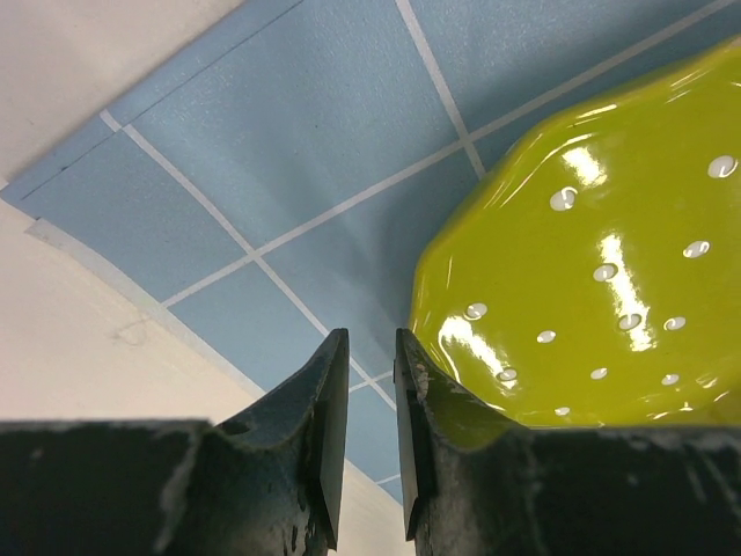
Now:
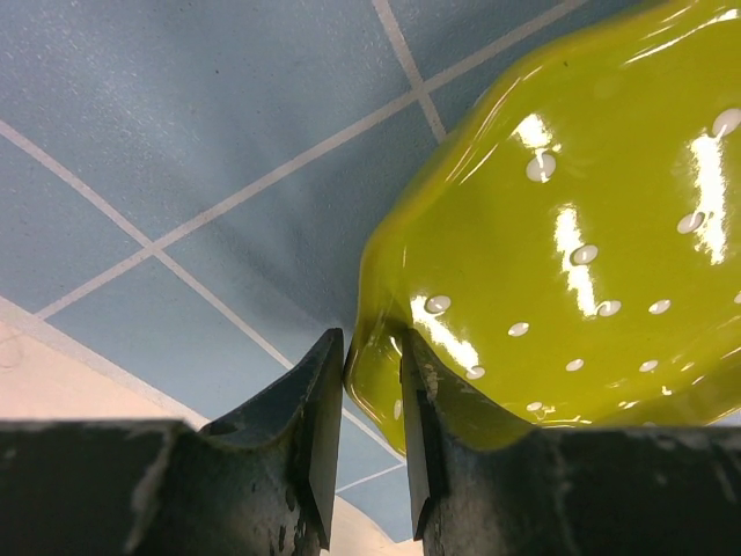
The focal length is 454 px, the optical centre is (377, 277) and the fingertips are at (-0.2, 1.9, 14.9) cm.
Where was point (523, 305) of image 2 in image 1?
[550, 315]
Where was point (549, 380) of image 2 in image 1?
[575, 386]
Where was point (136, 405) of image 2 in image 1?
[222, 385]
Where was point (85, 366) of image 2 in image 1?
[189, 348]
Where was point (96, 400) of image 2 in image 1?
[193, 378]
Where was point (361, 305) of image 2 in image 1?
[413, 306]
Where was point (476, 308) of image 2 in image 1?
[509, 316]
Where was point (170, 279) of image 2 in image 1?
[264, 280]
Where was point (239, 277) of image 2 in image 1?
[316, 281]
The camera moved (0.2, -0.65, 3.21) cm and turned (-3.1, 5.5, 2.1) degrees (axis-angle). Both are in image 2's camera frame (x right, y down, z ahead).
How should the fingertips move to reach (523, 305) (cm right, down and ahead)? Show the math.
Match in image 1: (550, 315)
Lens distortion: small
Without the rotation = (550, 315) rotated by (3.1, -5.5, -2.1) degrees = (502, 284)
Shift in x = 502 − 523 = -21 px
Pixels from centre = 502 − 377 = 125 px
Depth = (focal length × move right − pixels from centre × move ahead) / shift = (454 × 0.2 − 125 × 3.21) / (-21) = (90.8 − 401.25) / (-21) = -310.45 / (-21) = 14.8 cm
Right of the camera = (x − centre x) × depth / focal length = (523 − 377) × 14.8 / 454 = 4.8 cm
Down from the camera = (y − centre y) × depth / focal length = (305 − 277) × 14.8 / 454 = 0.9 cm
Offset = (right, down, depth) − fingertips = (4.8, 0.9, 14.8) − (-0.2, 1.9, 14.9) = (5.0, -1.0, -0.1) cm
Between the fingers? no
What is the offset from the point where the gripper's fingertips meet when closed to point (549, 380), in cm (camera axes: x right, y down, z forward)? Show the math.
Match in image 1: (575, 386)
Lens distortion: small
Without the rotation = (575, 386) rotated by (3.1, -5.5, -2.1) degrees = (526, 351)
Shift in y = 351 − 380 = -29 px
Pixels from centre = 351 − 277 = 74 px
Depth = (focal length × move down − pixels from centre × move ahead) / shift = (454 × (-0.65) − 74 × 3.21) / (-29) = (-295.1 − 237.54) / (-29) = -532.64 / (-29) = 18.4 cm
Right of the camera = (x − centre x) × depth / focal length = (549 − 377) × 18.4 / 454 = 7.0 cm
Down from the camera = (y − centre y) × depth / focal length = (380 − 277) × 18.4 / 454 = 4.2 cm
Offset = (right, down, depth) − fingertips = (7.0, 4.2, 18.4) − (-0.2, 1.9, 14.9) = (7.2, 2.3, 3.5) cm
Between the fingers? no
